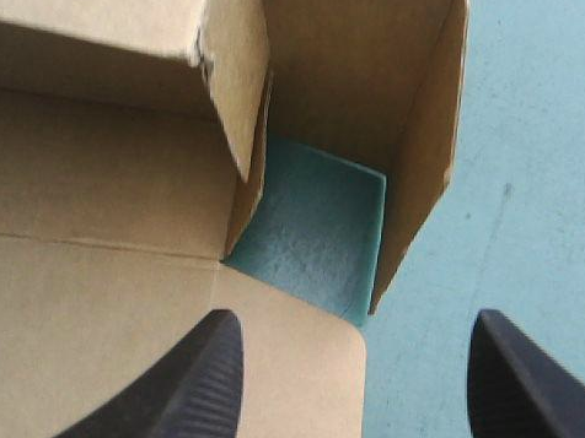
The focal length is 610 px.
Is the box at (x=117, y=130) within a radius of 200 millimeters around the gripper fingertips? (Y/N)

N

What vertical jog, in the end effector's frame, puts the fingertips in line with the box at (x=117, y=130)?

31 millimeters down

